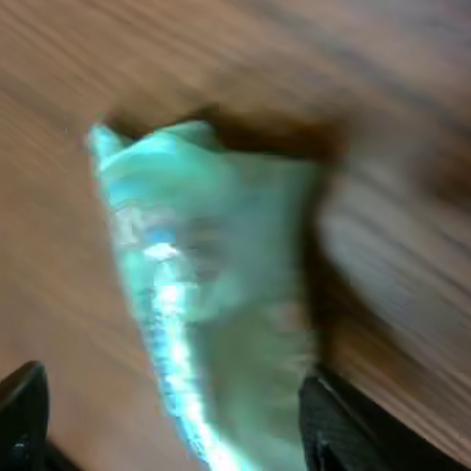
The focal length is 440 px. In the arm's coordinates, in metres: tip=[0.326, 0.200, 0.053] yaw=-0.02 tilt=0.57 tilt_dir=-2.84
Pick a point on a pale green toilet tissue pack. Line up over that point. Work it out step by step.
Pale green toilet tissue pack: at (204, 200)
Where the gripper would land: (226, 308)
Error right in the image ≈ -0.011 m
Error up in the image ≈ 0.025 m
Image right, in the arm's axes = (cos(yaw), sin(yaw)) = (cos(-0.02), sin(-0.02)) = (1.000, -0.020)
Image up, in the arm's axes = (-sin(yaw), cos(yaw)) = (0.020, 1.000)
Move = error right × image right + error up × image up = -0.011 × (1.000, -0.020) + 0.025 × (0.020, 1.000) = (-0.010, 0.025) m
Goal = tip + move = (0.326, 0.200) + (-0.010, 0.025) = (0.316, 0.225) m
Distance to move = √((-0.010)² + 0.025²) = 0.027 m
Lined up before the move (within 0.02 m)? 0.027 ≥ 0.02, so no
